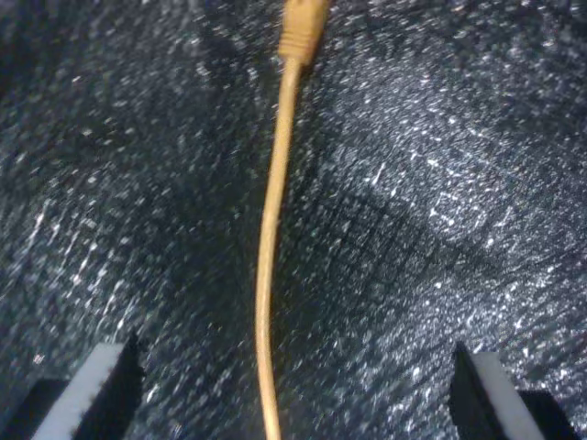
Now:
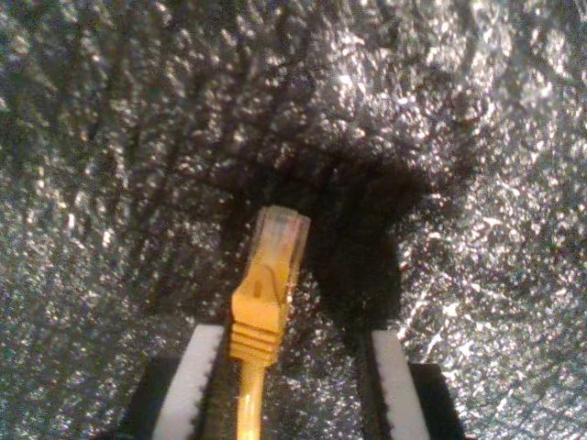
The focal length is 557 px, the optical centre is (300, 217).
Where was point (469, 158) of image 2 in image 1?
out of view
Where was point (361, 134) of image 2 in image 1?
out of view
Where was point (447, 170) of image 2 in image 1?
out of view
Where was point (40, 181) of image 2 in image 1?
out of view
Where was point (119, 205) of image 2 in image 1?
out of view
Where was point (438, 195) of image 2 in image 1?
out of view
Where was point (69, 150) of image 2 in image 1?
out of view
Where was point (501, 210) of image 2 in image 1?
out of view
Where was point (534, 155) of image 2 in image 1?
out of view
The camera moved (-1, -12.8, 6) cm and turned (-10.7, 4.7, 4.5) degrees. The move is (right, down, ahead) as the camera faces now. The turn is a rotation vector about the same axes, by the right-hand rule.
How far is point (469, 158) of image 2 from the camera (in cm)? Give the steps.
Same point in image 1: out of view, so can't triangulate
Depth by eye ≈ 13.0 cm
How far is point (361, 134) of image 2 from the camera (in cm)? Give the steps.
Same point in image 1: out of view, so can't triangulate
Depth by eye ≈ 12.8 cm
